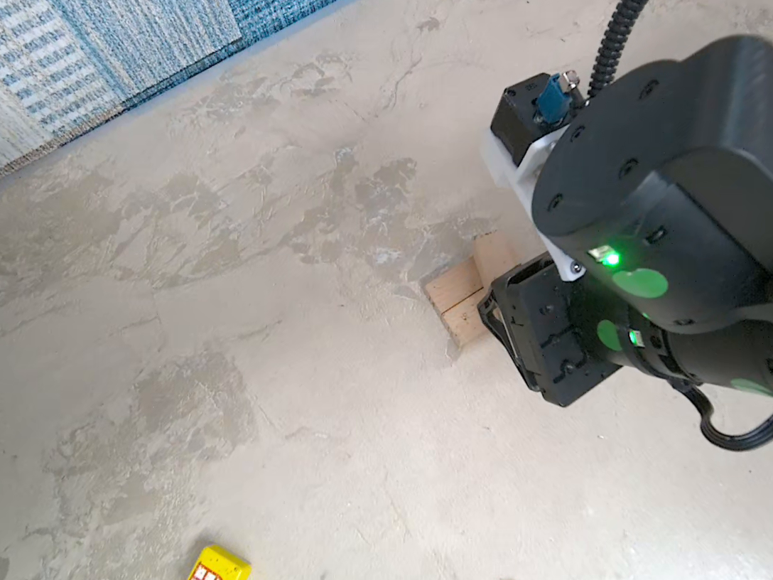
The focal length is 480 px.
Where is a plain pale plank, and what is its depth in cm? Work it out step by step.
Position in the image: (454, 285)
Opposite edges: (431, 301), (477, 270)
Size in pixels = sqrt((477 - 431)^2 + (301 - 270)^2) = 55 px
Physical size: about 4.2 cm
Depth = focal length * physical size / size in pixels = 480 * 4.2 / 55 = 36.7 cm
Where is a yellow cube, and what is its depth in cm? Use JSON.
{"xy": [222, 572], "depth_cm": 29.5}
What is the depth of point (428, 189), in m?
0.41
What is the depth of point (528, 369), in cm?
25.9
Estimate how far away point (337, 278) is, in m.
0.38
